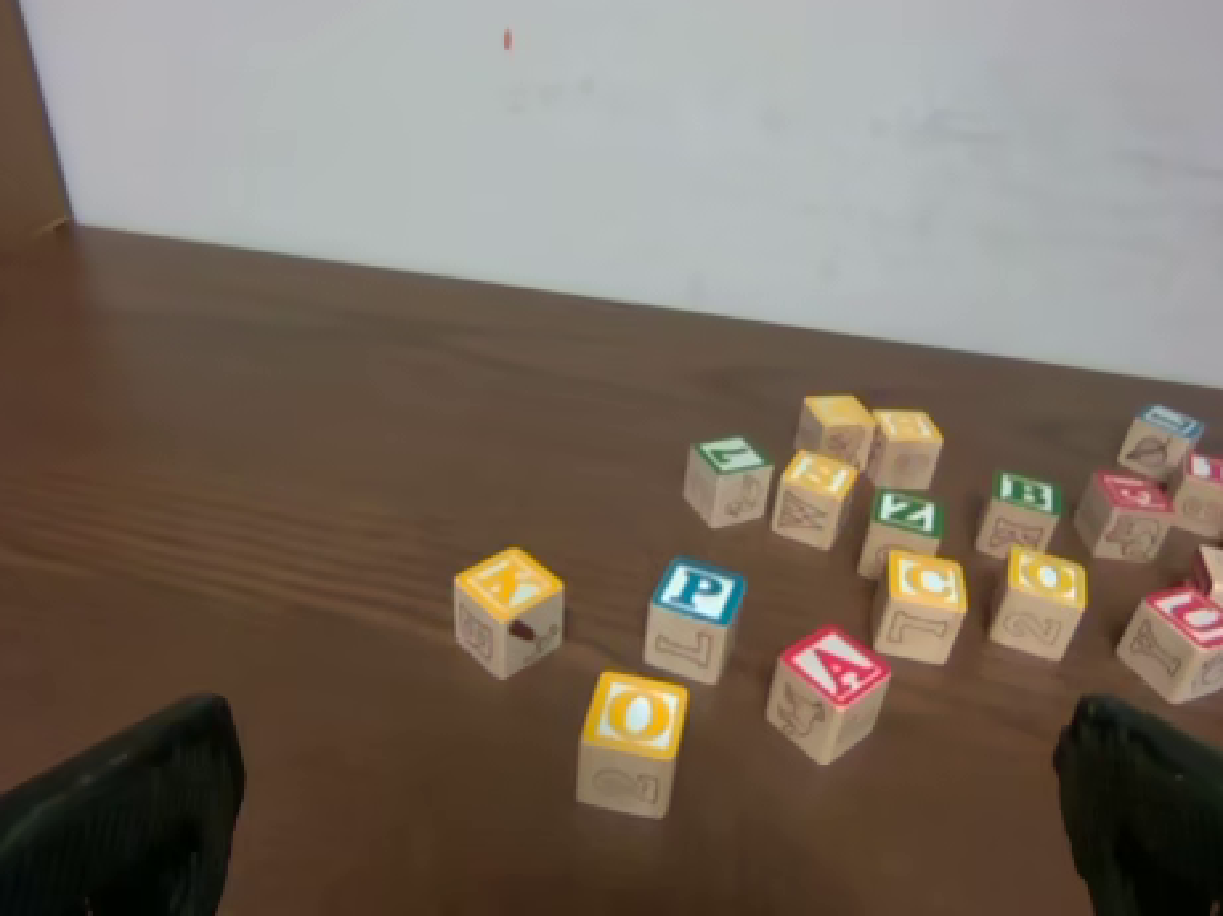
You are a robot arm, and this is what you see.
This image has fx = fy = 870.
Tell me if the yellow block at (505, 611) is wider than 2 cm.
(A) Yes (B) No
A

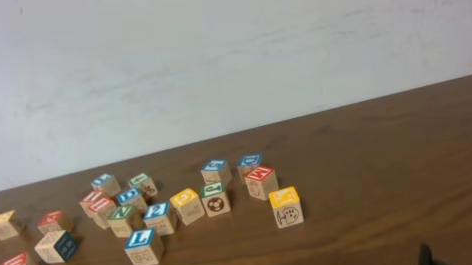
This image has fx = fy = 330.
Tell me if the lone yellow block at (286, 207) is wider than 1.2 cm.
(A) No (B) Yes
B

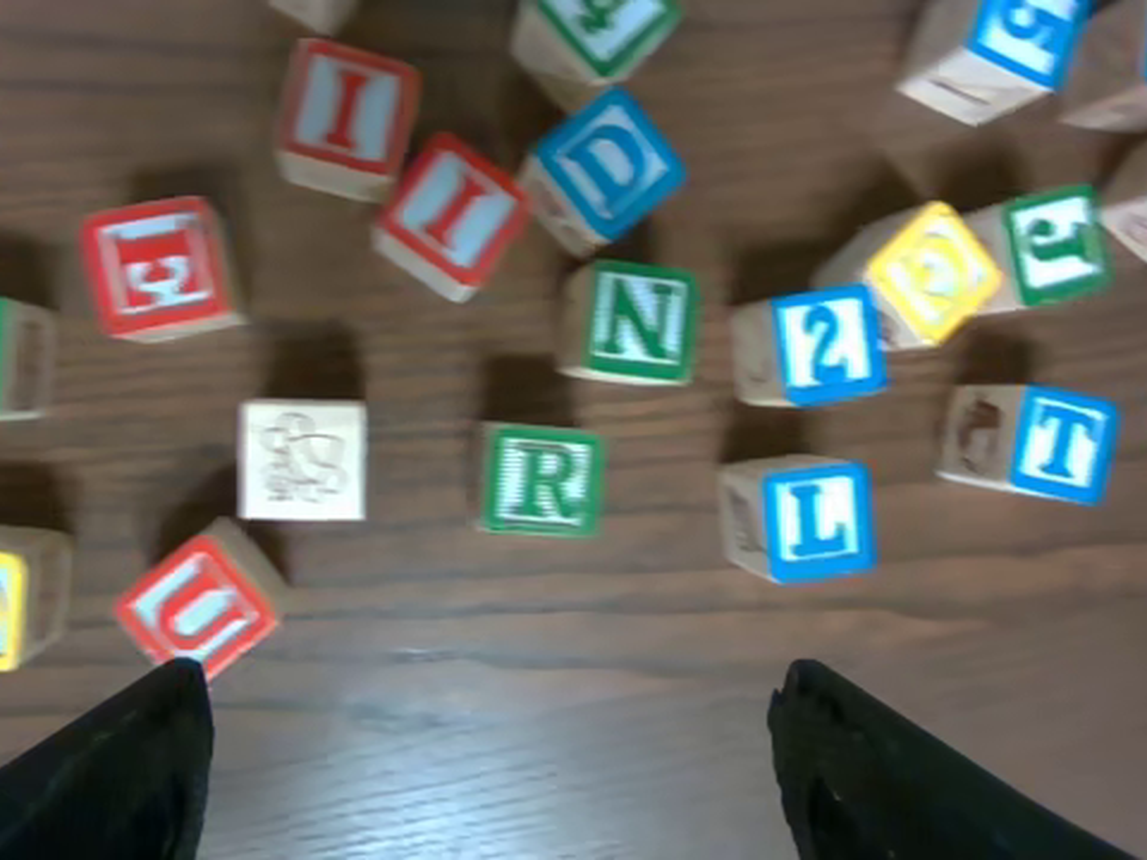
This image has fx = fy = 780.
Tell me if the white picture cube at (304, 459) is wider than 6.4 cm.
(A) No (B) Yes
A

